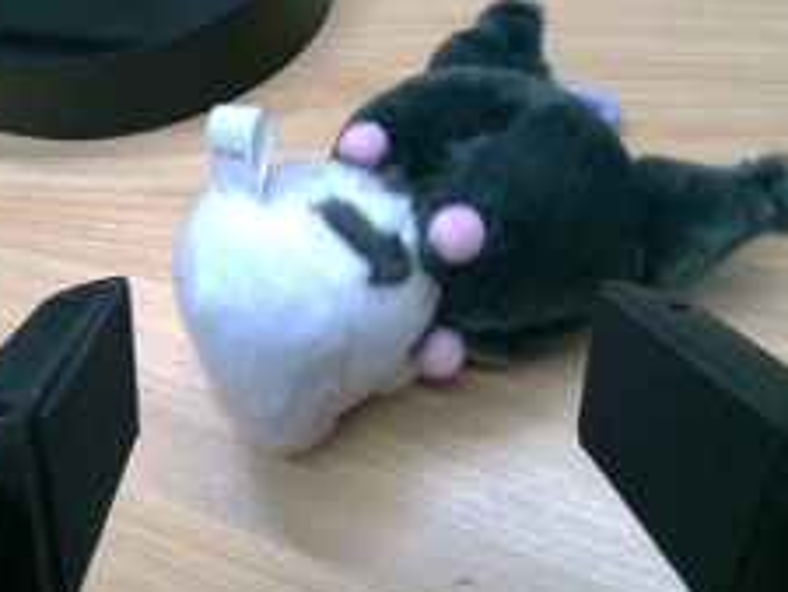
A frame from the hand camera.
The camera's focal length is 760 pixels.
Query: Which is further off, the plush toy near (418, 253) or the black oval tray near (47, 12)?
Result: the black oval tray
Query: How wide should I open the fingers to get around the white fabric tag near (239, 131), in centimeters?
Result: about 1.1 cm
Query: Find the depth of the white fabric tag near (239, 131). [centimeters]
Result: about 13.7 cm
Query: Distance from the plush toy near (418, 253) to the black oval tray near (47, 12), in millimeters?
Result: about 239 mm
